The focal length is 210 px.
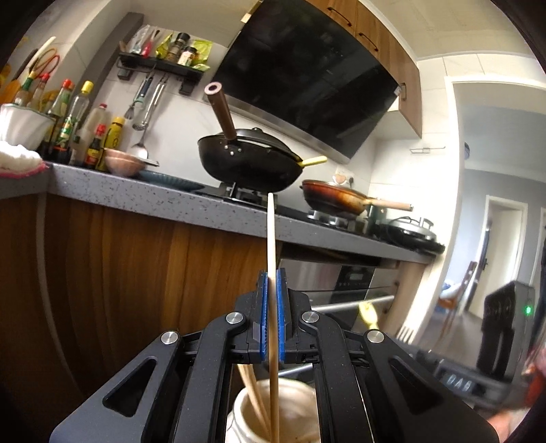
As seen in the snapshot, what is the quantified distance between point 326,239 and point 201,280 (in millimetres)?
269

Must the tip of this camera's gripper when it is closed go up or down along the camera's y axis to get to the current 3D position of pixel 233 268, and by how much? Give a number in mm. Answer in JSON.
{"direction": "down", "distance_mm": 44}

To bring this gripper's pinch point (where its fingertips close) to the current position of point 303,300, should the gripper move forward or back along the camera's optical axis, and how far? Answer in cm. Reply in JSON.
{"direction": "back", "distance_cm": 3.3}

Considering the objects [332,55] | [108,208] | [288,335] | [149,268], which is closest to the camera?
[288,335]

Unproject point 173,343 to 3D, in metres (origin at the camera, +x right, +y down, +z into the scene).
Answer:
(-0.037, 0.044, 0.063)

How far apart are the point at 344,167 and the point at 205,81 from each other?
3.130ft

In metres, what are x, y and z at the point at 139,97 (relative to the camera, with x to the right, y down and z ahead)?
(-0.523, -0.499, 0.581)

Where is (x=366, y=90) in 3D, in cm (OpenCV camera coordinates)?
(49.0, -70.8, 85.8)

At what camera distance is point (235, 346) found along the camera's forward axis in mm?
69

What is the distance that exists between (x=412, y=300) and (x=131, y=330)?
1.282m

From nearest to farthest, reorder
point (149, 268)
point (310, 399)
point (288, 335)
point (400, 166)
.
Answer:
point (288, 335), point (310, 399), point (149, 268), point (400, 166)

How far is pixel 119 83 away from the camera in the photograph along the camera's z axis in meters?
0.553

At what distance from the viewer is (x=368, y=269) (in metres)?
0.615

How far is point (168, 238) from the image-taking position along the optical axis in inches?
12.19

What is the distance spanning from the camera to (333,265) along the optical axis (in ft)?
1.702

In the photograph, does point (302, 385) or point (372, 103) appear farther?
point (372, 103)

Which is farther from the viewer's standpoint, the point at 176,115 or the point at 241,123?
the point at 241,123

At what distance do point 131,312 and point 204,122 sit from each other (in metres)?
0.793

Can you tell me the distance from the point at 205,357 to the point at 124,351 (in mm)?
418

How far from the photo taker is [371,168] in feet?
4.596

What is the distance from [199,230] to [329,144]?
961 mm

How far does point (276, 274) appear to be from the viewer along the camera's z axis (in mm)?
120

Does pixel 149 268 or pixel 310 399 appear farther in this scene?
pixel 149 268

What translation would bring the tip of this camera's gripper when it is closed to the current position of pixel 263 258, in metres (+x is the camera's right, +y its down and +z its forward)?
(-0.019, 0.030, 0.277)

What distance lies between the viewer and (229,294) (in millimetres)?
384

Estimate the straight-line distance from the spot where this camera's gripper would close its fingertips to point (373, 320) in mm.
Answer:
154

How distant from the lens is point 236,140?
491mm
